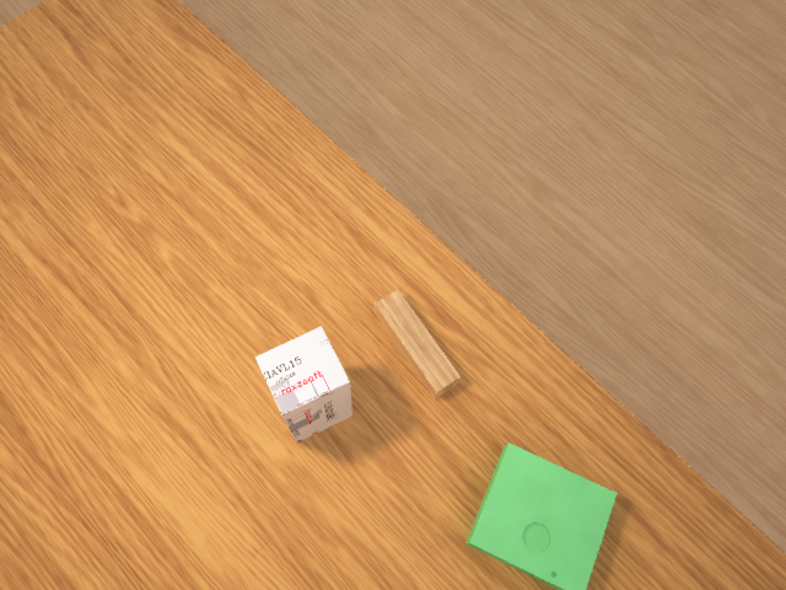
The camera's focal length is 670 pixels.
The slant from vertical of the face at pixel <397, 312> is 90 deg.
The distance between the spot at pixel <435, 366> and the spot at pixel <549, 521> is 190 mm.
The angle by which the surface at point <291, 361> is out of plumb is 90 deg.
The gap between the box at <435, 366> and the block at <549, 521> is 82 mm.
